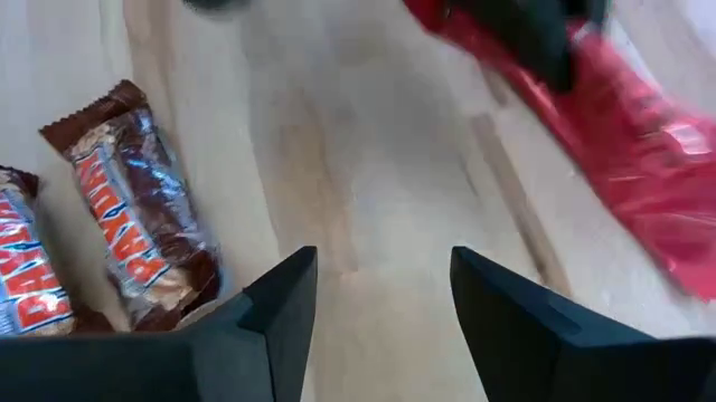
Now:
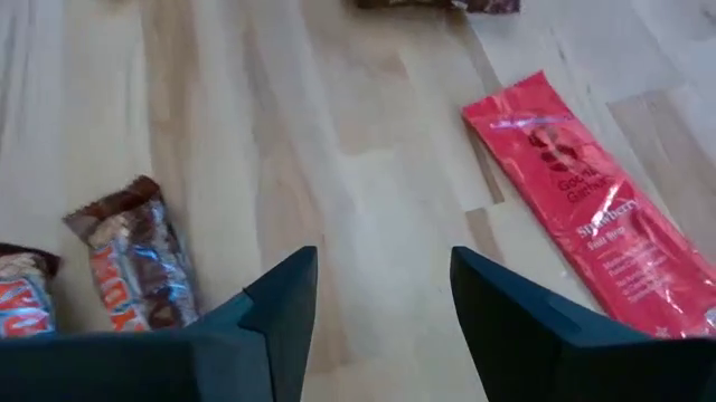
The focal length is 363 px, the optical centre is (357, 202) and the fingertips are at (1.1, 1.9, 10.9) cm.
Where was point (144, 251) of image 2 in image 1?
[134, 161]
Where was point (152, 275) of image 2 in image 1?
[143, 181]
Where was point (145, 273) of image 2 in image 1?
[136, 179]
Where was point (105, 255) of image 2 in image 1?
[90, 163]
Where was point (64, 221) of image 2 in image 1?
[41, 133]
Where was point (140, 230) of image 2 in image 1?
[126, 137]
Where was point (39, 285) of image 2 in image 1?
[17, 198]
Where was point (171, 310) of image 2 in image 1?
[167, 216]
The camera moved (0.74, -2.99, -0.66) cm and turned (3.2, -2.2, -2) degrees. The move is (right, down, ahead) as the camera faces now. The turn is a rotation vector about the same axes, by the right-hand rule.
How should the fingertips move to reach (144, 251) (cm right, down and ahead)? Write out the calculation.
Same point in image 1: (134, 161)
Lens distortion: small
Without the rotation = (134, 161) rotated by (-3.2, 2.2, 2) degrees = (155, 175)
Disparity in y = 175 - 251 = -76 px
Pixels from centre = 175 - 202 = -27 px
Depth = (focal length * move down - pixels from centre * move ahead) / disparity = (363 * (-2.99) - (-27) * (-0.66)) / (-76) = (-1085.37 - 17.82) / (-76) = -1103.19 / (-76) = 14.5 cm
Right of the camera = (x - centre x) * depth / focal length = (144 - 357) * 14.5 / 363 = -8.5 cm
Down from the camera = (y - centre y) * depth / focal length = (251 - 202) * 14.5 / 363 = 2.0 cm
From the fingertips = (right, down, depth) - fingertips = (-8.5, 2.0, 14.5) - (1.1, 1.9, 10.9) = (-9.6, 0.1, 3.6) cm
Between the fingers? no
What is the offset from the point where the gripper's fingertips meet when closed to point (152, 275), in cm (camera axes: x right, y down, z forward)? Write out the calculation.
Same point in image 1: (143, 181)
Lens distortion: small
Without the rotation = (143, 181) rotated by (-3.2, 2.2, 2) degrees = (162, 194)
Disparity in y = 194 - 275 = -81 px
Pixels from centre = 194 - 202 = -8 px
Depth = (focal length * move down - pixels from centre * move ahead) / disparity = (363 * (-2.99) - (-8) * (-0.66)) / (-81) = (-1085.37 - 5.28) / (-81) = -1090.65 / (-81) = 13.5 cm
Right of the camera = (x - centre x) * depth / focal length = (152 - 357) * 13.5 / 363 = -7.6 cm
Down from the camera = (y - centre y) * depth / focal length = (275 - 202) * 13.5 / 363 = 2.7 cm
From the fingertips = (right, down, depth) - fingertips = (-7.6, 2.7, 13.5) - (1.1, 1.9, 10.9) = (-8.7, 0.8, 2.6) cm
Between the fingers? no
